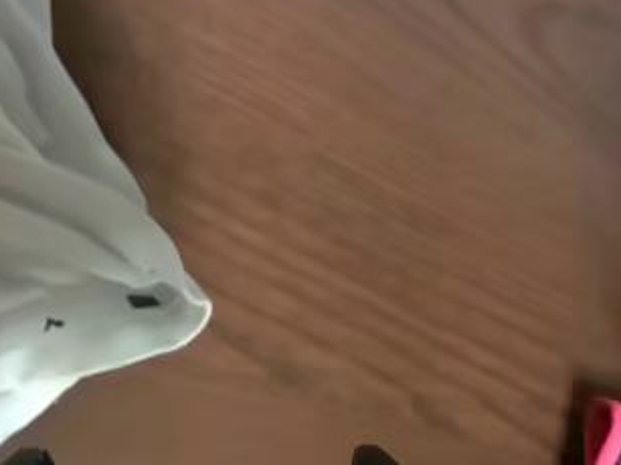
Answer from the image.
Query: If I'm looking through this camera, how far away is pixel [55, 176], in m?
Result: 0.14 metres
Query: What distance is pixel [425, 375] from the camera at, in m?
Result: 0.33 metres
Query: Along the viewing direction, how far away is pixel [276, 302], in m?
Result: 0.29 metres
Query: At what distance from the camera does pixel [148, 423] appear, in m?
Result: 0.24 metres
Query: between pixel [492, 344] and pixel [75, 273] which is further from camera
Result: pixel [492, 344]
Query: Depth reading at pixel [603, 401], in m?
Result: 0.37 metres
